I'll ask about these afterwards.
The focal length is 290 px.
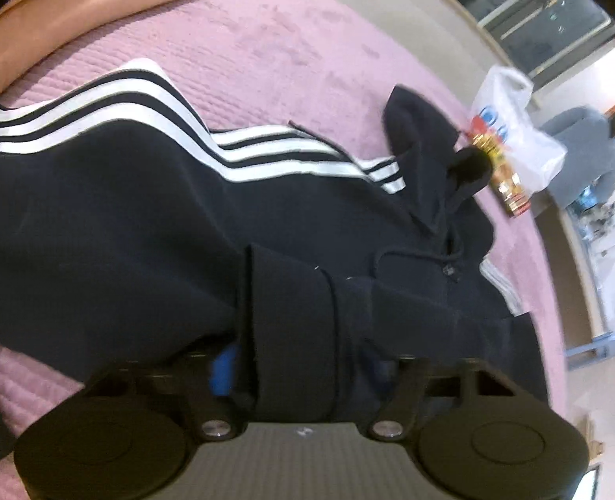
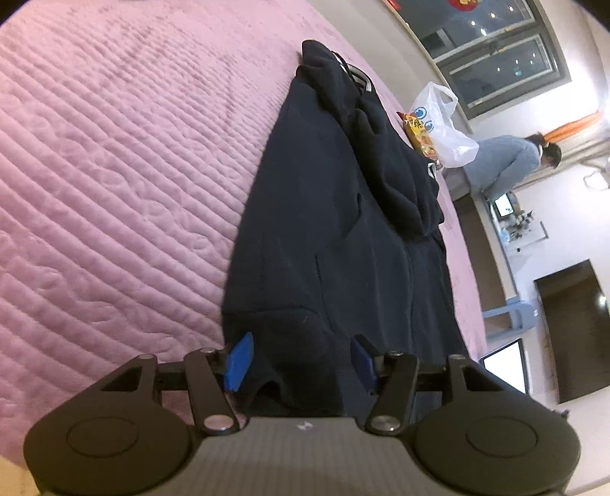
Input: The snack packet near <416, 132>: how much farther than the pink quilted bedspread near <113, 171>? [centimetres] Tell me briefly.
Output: Estimated 80.4 centimetres.
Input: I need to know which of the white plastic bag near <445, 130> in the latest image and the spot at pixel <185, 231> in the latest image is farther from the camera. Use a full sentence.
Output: It would be the white plastic bag near <445, 130> in the latest image.
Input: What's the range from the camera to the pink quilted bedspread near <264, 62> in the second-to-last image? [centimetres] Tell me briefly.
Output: About 29.8 centimetres.
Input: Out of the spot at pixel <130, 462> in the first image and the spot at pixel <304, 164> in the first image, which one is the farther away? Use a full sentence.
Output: The spot at pixel <304, 164> in the first image lies farther out.
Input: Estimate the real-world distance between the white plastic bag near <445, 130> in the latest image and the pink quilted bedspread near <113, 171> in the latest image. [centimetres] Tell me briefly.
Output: Best guess: 143.6 centimetres.
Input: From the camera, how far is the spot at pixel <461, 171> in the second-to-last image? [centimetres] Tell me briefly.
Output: It's about 37.7 centimetres away.
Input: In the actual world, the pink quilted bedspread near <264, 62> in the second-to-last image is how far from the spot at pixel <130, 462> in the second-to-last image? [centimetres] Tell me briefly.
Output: roughly 37.1 centimetres
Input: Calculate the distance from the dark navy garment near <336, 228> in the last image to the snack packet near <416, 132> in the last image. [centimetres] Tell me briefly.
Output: About 90.4 centimetres, straight-line.
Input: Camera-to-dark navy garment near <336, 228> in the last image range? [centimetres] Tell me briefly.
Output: Maybe 27.2 centimetres.
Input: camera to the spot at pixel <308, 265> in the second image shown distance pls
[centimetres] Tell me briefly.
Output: Roughly 22.2 centimetres from the viewpoint.
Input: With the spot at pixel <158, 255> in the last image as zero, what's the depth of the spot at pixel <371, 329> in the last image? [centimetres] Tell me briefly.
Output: Just about 11.5 centimetres.
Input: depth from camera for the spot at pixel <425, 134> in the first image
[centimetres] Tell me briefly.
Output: It's 36.3 centimetres away.
